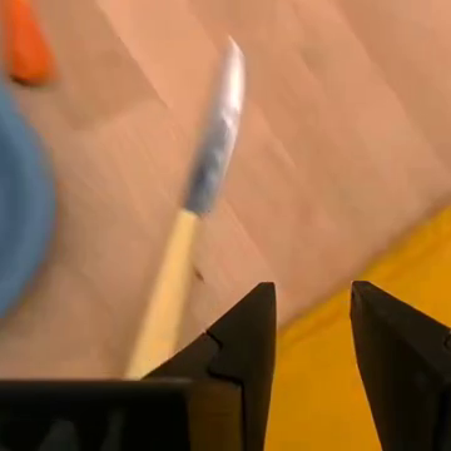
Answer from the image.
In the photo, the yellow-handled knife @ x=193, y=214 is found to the left of the gripper.
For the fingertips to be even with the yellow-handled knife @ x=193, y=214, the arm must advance 4.2in.
